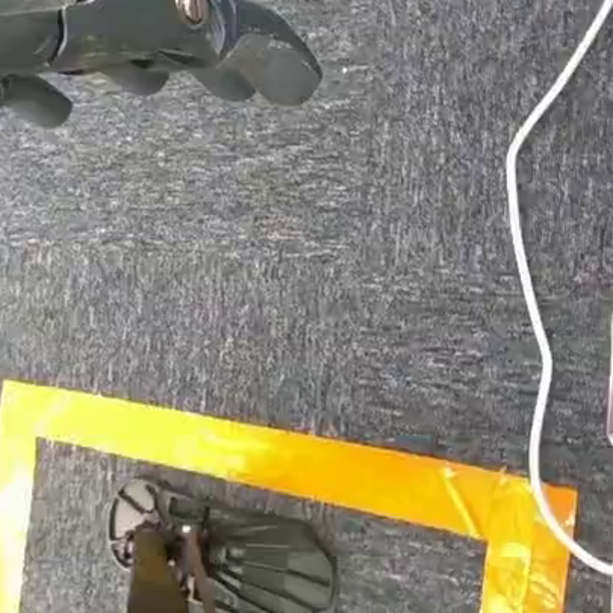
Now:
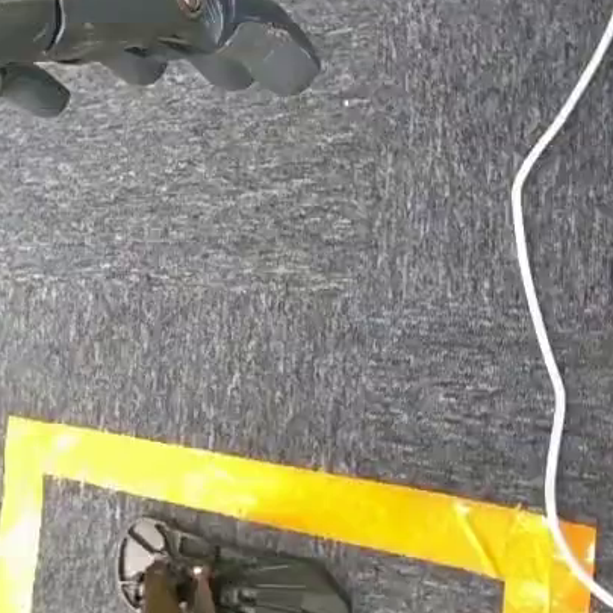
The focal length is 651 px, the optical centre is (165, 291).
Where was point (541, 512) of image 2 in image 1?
[524, 475]
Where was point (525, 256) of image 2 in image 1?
[518, 224]
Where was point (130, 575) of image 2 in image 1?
[120, 535]
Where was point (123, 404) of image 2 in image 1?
[116, 368]
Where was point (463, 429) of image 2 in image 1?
[451, 393]
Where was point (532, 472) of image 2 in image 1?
[517, 437]
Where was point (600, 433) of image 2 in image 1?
[585, 398]
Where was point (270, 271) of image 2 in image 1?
[264, 237]
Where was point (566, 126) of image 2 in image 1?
[563, 94]
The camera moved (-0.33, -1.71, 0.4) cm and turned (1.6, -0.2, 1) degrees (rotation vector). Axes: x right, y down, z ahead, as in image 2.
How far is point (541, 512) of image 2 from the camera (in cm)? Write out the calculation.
In image 1: (524, 475)
Lens distortion: small
Corrected for the turn = (524, 475) rotated by (-1.6, 0.2, -1) degrees = (533, 489)
Disparity in y = 489 - 512 = -23 px
Pixels from centre = 489 - 291 = 198 px
Depth = (focal length * move down - pixels from centre * move ahead) / disparity = (651 * (-1.71) - 198 * 0.4) / (-23) = (-1113.21 - 79.2) / (-23) = -1192.41 / (-23) = 51.8 cm
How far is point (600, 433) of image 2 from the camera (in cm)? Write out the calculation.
In image 1: (585, 398)
Lens distortion: too large to triangulate
Estimated depth ~ 50.0 cm
